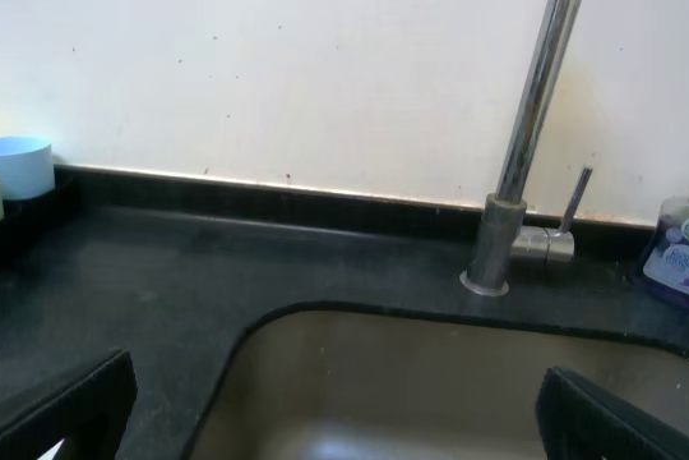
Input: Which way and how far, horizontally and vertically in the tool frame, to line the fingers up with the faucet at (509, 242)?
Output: 15.3 centimetres right, then 11.3 centimetres down.
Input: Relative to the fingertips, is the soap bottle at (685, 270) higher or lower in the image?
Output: Higher.
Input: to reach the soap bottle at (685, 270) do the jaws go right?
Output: Yes.
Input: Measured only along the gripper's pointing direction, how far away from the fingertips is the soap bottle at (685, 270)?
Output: 25.8 centimetres.
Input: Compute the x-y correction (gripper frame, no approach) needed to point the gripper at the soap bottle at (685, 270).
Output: 32.2 centimetres right, then 14.0 centimetres down.
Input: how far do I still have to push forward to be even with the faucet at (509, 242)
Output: 26.1 centimetres.
